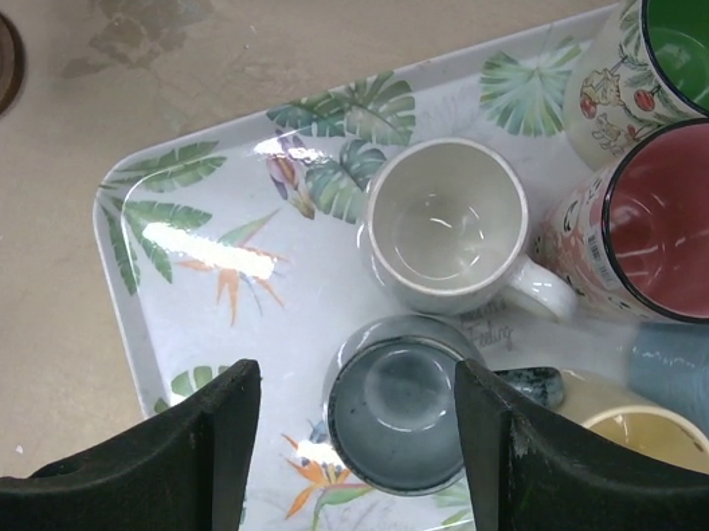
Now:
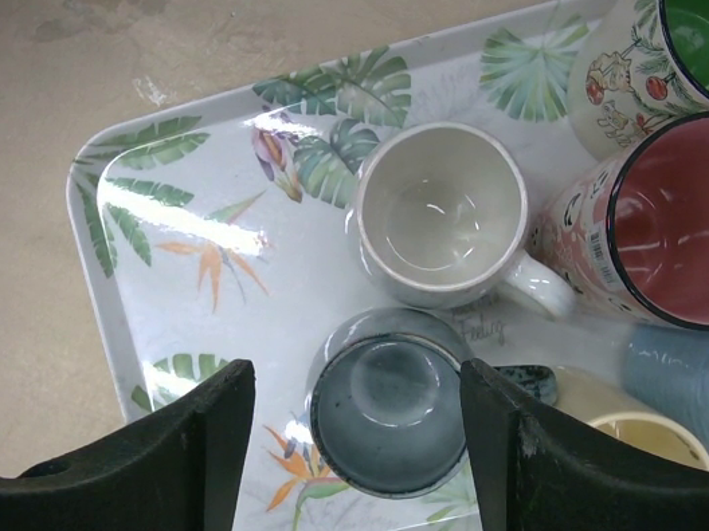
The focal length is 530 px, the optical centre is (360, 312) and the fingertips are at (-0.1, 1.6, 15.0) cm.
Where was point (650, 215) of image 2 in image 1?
[647, 221]
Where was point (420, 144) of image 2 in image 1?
[425, 160]
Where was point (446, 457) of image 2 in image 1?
[457, 458]
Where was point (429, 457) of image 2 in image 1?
[441, 459]
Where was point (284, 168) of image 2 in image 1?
[296, 187]
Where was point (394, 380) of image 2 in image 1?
[406, 386]
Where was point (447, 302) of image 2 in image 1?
[455, 307]
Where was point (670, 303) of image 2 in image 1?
[669, 301]
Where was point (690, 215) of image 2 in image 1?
[685, 218]
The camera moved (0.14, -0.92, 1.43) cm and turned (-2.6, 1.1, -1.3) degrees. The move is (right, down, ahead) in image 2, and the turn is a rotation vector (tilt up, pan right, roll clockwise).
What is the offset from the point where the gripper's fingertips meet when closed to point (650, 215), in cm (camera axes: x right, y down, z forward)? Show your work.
Same point in image 1: (647, 221)
Lens distortion: small
Without the rotation = (647, 221) rotated by (2.6, -1.1, 1.3) degrees = (639, 204)
Disparity in x = 639 - 650 = -11 px
Pixels from centre = 639 - 360 = 279 px
Depth = (focal length * move right - pixels from centre * move ahead) / disparity = (530 * 0.14 - 279 * 1.43) / (-11) = (74.2 - 398.97) / (-11) = -324.77 / (-11) = 29.5 cm
Right of the camera ~ 16.3 cm
Down from the camera ~ -5.5 cm
From the fingertips = (right, down, depth) - fingertips = (16.3, -5.5, 29.5) - (-0.1, 1.6, 15.0) = (16.4, -7.1, 14.5) cm
Would the fingertips close on that exact spot? no
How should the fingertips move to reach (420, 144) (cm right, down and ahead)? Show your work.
Same point in image 1: (425, 160)
Lens distortion: small
Without the rotation = (425, 160) rotated by (2.6, -1.1, 1.3) degrees = (419, 135)
Disparity in y = 135 - 144 = -9 px, too small to triangulate
Estimated depth ~ 25.2 cm
Right of the camera = (x - centre x) * depth / focal length = (420 - 360) * 25.2 / 530 = 2.9 cm
Down from the camera = (y - centre y) * depth / focal length = (144 - 312) * 25.2 / 530 = -8.0 cm
From the fingertips = (right, down, depth) - fingertips = (2.9, -8.0, 25.2) - (-0.1, 1.6, 15.0) = (3.0, -9.6, 10.2) cm
Would the fingertips close on that exact spot? no
